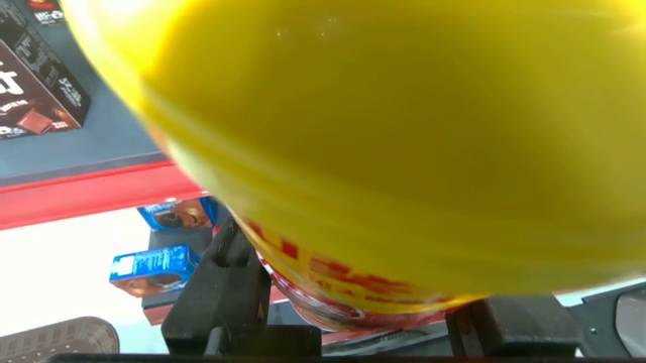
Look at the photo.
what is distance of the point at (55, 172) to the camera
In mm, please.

It's roughly 272 mm from the lens.

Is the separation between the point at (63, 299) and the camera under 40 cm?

no

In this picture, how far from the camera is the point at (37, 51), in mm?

Somewhere near 256 mm.

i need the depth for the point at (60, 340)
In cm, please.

It's 24.8 cm away.

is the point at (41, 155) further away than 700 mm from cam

no

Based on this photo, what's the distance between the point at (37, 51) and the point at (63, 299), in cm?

Just about 82.4 cm.

